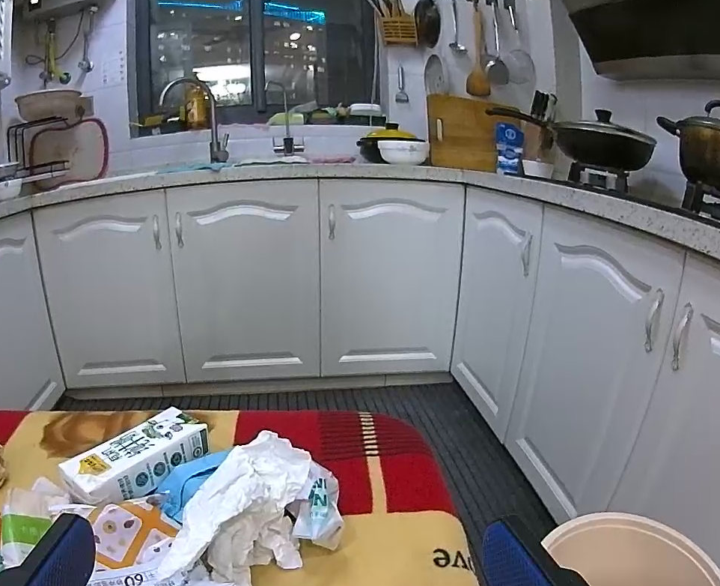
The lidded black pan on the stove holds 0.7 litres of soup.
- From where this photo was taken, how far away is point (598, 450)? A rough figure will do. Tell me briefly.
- About 810 mm.
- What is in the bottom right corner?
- A cream round bin
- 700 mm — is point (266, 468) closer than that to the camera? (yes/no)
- Yes
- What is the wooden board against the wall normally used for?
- It is normally used for cutting food on.
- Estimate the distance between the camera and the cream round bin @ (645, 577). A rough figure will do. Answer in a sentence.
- I'd say 361 mm.
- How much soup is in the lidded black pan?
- The lidded black pan holds 0.7 litres of soup.
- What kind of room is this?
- It is a kitchen with pale cabinets along the walls.
